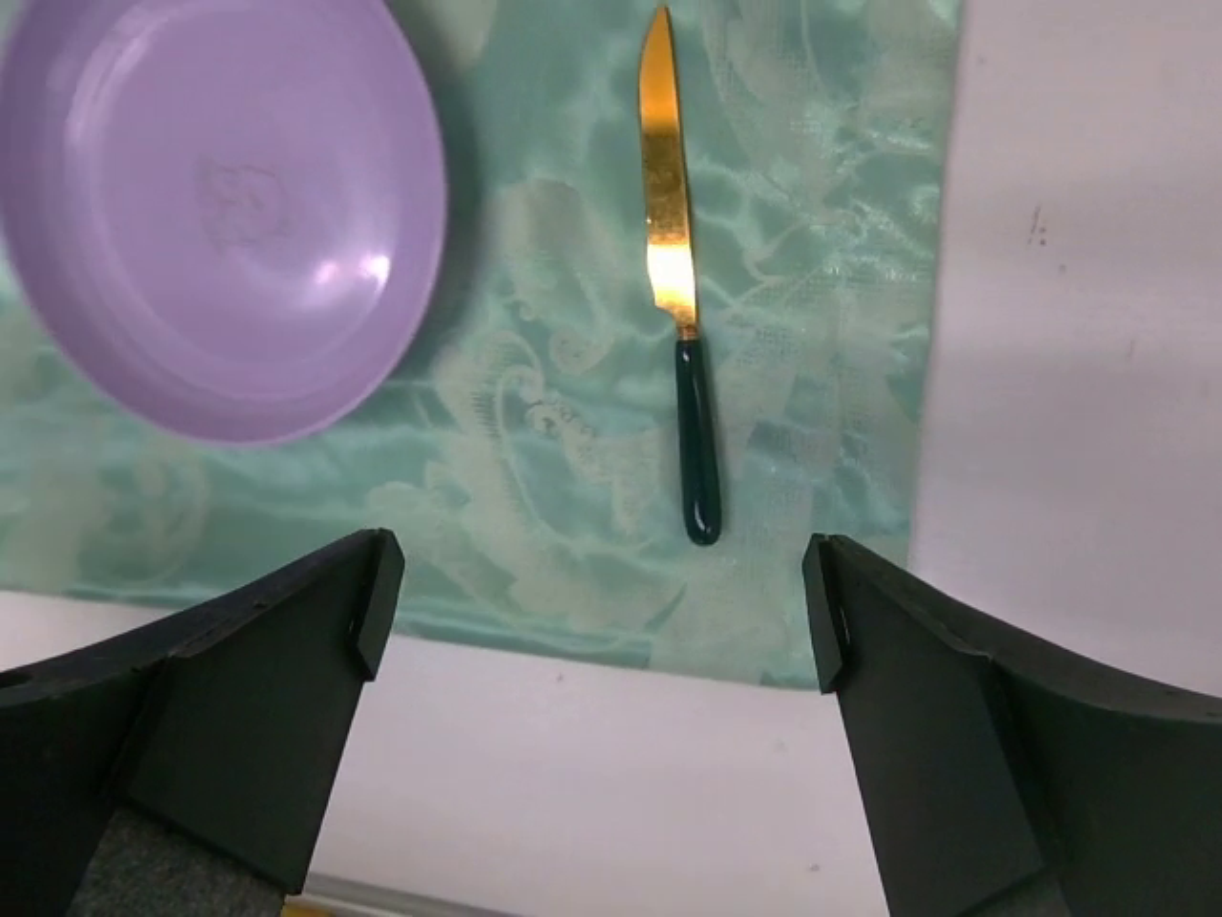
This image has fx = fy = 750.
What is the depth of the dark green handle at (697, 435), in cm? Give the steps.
Real span ~ 7.9 cm
Edge pixels: (691, 339), (704, 543)
Apparent span = sqrt((704 - 691)**2 + (543 - 339)**2) = 204 px
Distance from the camera = focal length * real span / apparent span = 750 * 7.9 / 204 = 29.0 cm
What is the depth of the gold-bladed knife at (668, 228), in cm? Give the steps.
Real span ~ 18.6 cm
Edge pixels: (647, 37), (703, 544)
Apparent span = sqrt((703 - 647)**2 + (544 - 37)**2) = 510 px
Distance from the camera = focal length * real span / apparent span = 750 * 18.6 / 510 = 27.4 cm
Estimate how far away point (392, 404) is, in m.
0.31
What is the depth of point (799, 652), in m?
0.31
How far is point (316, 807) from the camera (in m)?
0.12
